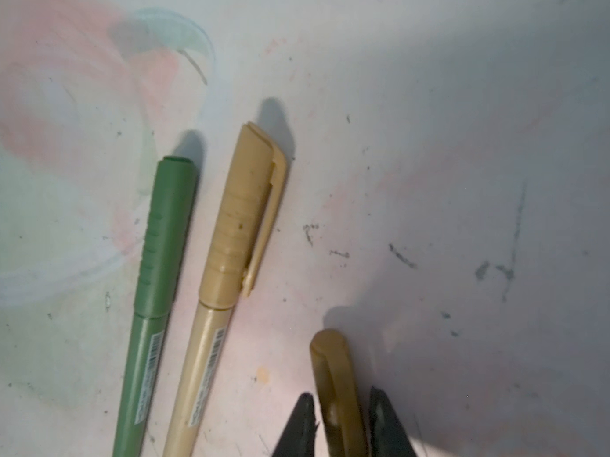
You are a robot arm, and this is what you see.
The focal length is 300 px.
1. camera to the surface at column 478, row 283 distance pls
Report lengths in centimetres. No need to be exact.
That's 8 cm.
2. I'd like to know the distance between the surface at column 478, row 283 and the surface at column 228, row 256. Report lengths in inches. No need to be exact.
Approximately 3 in.
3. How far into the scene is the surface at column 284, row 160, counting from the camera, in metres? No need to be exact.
Somewhere near 0.10 m.
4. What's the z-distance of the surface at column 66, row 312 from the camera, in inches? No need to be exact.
About 6 in from the camera.
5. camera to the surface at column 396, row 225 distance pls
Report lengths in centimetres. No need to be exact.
Its depth is about 9 cm.
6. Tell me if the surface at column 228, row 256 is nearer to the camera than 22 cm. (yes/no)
yes
